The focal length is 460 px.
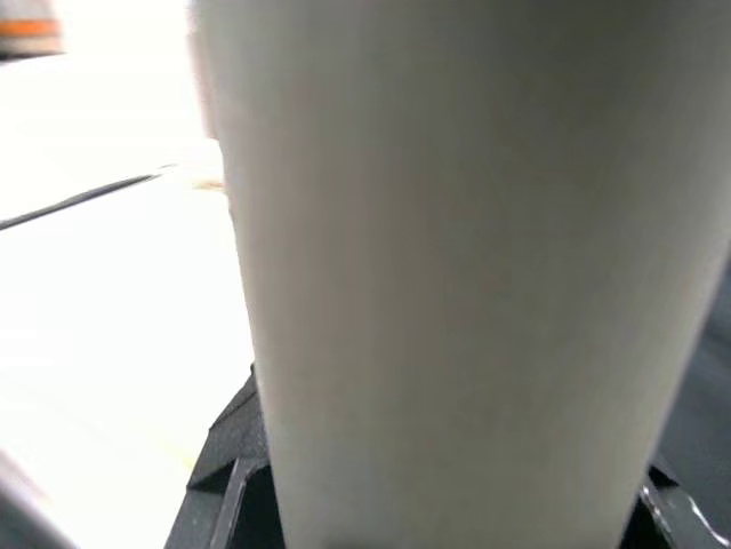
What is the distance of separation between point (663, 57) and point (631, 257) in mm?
17

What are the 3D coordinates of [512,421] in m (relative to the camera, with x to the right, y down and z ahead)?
(0.016, 0.016, 0.051)

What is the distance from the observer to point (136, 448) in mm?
271

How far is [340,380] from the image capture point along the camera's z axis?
51 millimetres

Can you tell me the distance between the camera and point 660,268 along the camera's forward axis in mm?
44

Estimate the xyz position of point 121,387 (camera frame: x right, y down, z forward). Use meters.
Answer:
(-0.157, 0.072, 0.302)

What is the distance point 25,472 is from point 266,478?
25.7cm

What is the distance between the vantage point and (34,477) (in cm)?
24.3

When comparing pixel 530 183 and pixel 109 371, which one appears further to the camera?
pixel 109 371

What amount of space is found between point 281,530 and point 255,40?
0.196 ft

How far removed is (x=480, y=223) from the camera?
0.041 meters

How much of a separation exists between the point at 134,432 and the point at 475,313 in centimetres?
29.4

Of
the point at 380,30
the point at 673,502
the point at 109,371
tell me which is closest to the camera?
the point at 380,30

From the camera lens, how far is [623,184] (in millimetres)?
40

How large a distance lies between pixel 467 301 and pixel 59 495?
0.266 meters

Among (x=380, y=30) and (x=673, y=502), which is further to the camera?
(x=673, y=502)

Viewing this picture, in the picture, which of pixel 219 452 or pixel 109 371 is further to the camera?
pixel 109 371

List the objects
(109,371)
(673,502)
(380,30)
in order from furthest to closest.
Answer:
(109,371), (673,502), (380,30)

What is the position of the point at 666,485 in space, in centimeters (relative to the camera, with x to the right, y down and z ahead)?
(4.1, 2.8, 6.3)

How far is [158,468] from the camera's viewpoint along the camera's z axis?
10.13 inches

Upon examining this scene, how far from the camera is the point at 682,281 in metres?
0.046

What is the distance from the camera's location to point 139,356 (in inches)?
13.01
